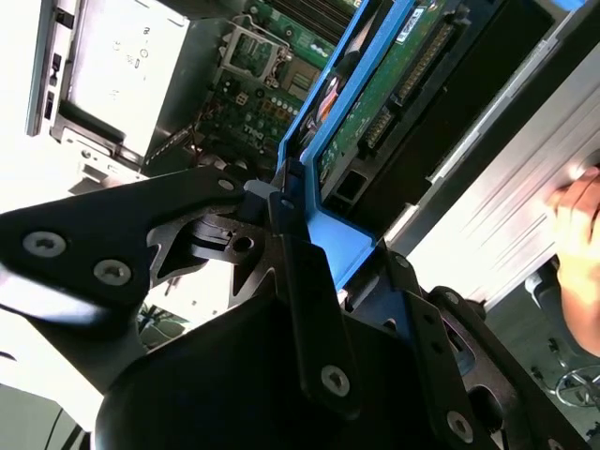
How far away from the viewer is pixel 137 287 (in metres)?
0.069

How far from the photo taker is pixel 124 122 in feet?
1.077

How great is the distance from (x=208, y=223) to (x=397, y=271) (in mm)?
63

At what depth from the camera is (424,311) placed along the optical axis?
99mm

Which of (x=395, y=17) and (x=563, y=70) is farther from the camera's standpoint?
(x=563, y=70)

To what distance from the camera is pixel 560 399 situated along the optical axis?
169.8 centimetres

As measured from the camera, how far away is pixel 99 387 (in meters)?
0.060

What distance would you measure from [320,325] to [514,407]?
55mm

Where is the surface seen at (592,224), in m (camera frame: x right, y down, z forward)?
(0.351, 0.002, 0.440)

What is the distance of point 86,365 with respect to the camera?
0.062 metres

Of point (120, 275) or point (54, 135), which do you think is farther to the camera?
point (54, 135)

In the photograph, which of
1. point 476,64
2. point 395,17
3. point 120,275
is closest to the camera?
point 120,275

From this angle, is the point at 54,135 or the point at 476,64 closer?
the point at 476,64

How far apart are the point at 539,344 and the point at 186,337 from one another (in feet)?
6.682

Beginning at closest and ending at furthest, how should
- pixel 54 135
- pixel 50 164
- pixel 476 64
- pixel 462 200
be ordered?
pixel 476 64
pixel 54 135
pixel 462 200
pixel 50 164

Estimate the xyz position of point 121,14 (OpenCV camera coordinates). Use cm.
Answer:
(-13.7, -16.1, 28.4)

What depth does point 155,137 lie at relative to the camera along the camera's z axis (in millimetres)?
345

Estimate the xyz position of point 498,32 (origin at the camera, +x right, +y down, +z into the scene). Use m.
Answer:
(0.052, -0.050, 0.096)

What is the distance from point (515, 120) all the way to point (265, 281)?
0.267m

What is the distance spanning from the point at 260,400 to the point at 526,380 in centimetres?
7.5

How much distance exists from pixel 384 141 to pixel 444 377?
0.071m

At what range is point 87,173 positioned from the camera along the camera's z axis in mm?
493

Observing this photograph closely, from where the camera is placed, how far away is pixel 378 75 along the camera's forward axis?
0.132 metres
